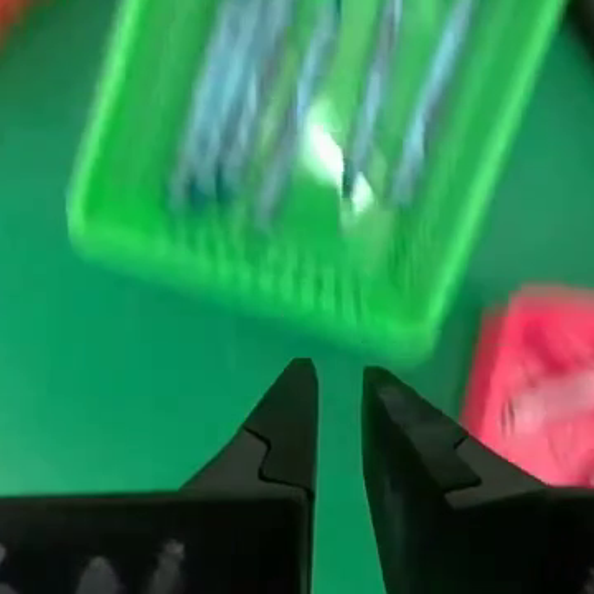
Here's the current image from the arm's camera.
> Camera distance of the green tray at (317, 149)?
Seen from the camera, the green tray at (317, 149) lies at a depth of 0.197 m.
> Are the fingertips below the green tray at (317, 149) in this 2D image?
Yes.
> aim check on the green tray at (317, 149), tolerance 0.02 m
no
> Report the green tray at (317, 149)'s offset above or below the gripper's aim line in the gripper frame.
The TCP, moving up or down in the tool frame to center on the green tray at (317, 149), needs to go 0.038 m up.
